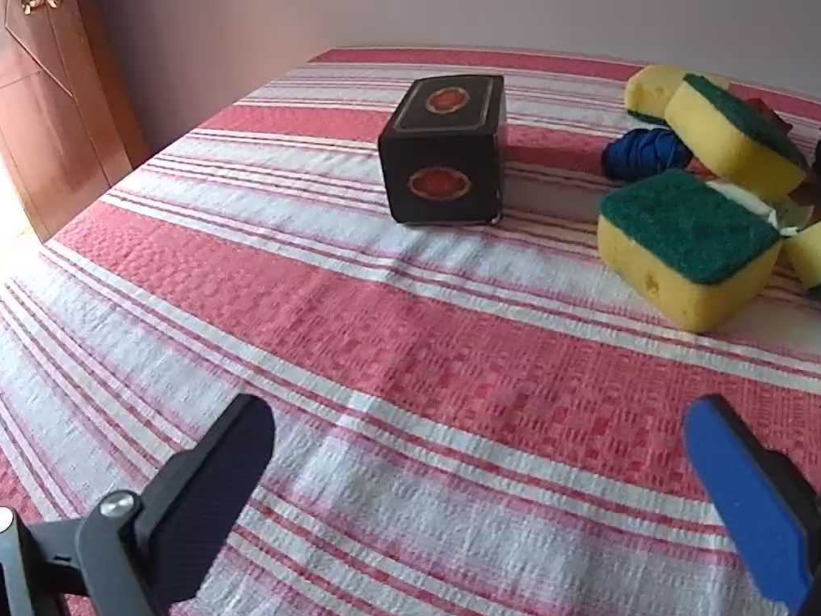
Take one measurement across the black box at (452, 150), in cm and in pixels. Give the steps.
Physical size: about 5.4 cm
Edge pixels: (377, 150), (500, 150)
Size in the image = 500 - 377 = 123 px
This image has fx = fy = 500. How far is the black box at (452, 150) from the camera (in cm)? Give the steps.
Depth = focal length * physical size / size in the image = 500 * 5.4 / 123 = 22.0 cm
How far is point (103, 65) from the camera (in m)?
0.470
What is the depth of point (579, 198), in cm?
25.9
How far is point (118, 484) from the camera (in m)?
0.135
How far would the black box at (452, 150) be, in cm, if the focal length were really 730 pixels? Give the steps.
Depth = focal length * physical size / size in the image = 730 * 5.4 / 123 = 32.0 cm
